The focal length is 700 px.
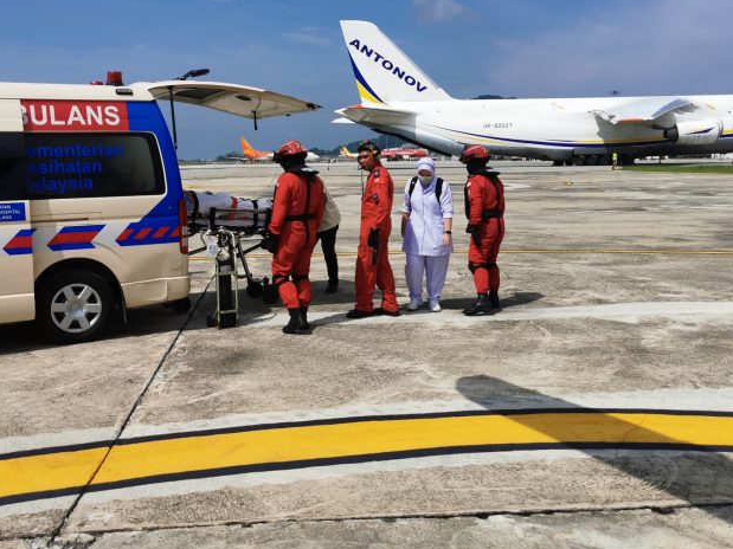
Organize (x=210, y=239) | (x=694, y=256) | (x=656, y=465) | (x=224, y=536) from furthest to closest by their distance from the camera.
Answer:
1. (x=694, y=256)
2. (x=210, y=239)
3. (x=656, y=465)
4. (x=224, y=536)

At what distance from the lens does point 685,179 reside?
3218cm

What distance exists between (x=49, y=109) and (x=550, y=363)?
4.91 metres

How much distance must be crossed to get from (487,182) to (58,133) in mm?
4358

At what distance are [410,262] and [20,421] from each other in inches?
176

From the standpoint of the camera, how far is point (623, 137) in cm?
4664

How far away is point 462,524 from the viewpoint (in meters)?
3.35

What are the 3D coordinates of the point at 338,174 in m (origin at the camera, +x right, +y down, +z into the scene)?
(-1.85, -6.46, 44.93)

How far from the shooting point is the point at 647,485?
3.72 m

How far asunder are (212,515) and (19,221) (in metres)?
3.82

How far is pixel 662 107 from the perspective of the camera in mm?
45609

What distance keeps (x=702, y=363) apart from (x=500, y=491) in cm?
297

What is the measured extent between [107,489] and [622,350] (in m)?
4.36

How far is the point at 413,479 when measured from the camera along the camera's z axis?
3.81m

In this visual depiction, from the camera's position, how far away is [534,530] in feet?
10.8

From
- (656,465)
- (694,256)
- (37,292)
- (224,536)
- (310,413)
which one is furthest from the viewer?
(694,256)

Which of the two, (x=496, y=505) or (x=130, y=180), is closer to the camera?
(x=496, y=505)

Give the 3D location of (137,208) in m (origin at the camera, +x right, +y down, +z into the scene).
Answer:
(-2.17, -0.63, 6.57)

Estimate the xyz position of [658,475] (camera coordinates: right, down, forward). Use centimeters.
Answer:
(153, 104, 384)

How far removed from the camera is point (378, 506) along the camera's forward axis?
11.5 ft

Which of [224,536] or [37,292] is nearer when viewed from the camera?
[224,536]

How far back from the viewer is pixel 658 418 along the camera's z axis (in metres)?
4.67

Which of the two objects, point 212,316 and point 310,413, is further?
point 212,316
